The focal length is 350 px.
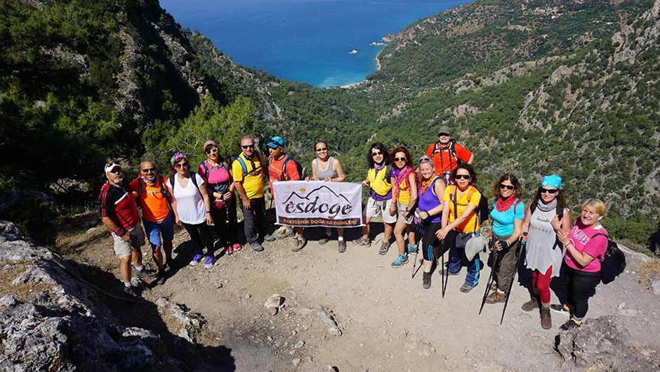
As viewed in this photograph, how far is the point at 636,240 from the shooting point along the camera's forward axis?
2097 centimetres

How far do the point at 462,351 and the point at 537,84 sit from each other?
276 ft

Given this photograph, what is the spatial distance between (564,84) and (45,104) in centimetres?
7471

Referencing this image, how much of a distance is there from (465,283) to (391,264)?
4.59 feet

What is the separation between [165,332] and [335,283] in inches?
113

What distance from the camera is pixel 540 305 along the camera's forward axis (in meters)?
5.50

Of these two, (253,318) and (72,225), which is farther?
(72,225)

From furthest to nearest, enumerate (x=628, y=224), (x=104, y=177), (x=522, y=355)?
(x=628, y=224) > (x=104, y=177) > (x=522, y=355)

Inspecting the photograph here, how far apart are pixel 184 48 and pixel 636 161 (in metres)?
61.3

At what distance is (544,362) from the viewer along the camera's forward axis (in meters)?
4.67

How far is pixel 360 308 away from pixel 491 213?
260 centimetres

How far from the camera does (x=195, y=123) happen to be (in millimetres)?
21109

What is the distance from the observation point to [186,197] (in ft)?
19.6

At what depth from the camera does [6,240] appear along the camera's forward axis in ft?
17.2

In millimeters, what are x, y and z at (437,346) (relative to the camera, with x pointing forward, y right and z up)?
(4996, 1555, -2310)

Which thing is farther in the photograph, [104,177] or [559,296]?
[104,177]

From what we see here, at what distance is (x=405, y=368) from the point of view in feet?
15.4

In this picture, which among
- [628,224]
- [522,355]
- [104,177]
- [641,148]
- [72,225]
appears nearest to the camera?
[522,355]

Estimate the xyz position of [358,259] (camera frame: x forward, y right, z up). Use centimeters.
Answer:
(704, 58, -149)

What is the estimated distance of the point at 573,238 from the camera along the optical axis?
4691mm

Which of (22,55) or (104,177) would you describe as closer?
(22,55)

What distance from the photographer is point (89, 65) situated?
22.0 metres

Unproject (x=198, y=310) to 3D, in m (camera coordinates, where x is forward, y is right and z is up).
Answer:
(5.76, -2.19, -2.07)
